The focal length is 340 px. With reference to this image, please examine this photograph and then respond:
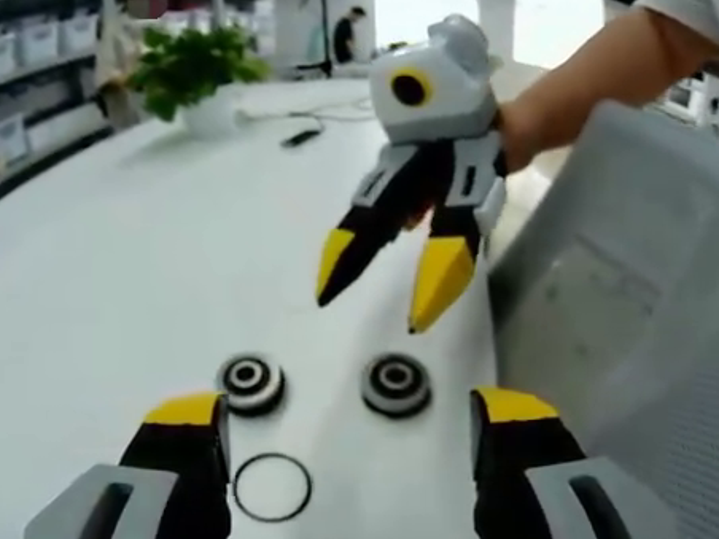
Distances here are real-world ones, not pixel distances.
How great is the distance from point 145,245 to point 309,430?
0.300 metres

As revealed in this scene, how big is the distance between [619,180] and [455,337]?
169mm

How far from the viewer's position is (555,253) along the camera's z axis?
244 mm

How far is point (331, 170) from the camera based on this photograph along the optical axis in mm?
502

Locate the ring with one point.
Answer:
(274, 488)

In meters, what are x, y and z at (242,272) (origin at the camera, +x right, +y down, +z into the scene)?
(-0.109, 0.004, 0.305)

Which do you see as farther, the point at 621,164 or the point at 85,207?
the point at 85,207

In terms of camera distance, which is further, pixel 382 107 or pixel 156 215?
pixel 156 215

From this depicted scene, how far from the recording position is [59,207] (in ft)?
1.496

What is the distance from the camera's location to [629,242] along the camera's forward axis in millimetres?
174

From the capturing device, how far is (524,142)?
0.750 feet

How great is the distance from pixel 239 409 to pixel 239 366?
28 mm

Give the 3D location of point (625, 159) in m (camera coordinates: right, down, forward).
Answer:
(0.191, -0.071, 0.176)

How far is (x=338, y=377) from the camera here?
216mm

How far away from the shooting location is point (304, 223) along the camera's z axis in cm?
37.5

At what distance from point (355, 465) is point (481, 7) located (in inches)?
207.59

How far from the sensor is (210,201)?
431 millimetres

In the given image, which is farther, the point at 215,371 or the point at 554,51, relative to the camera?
the point at 554,51
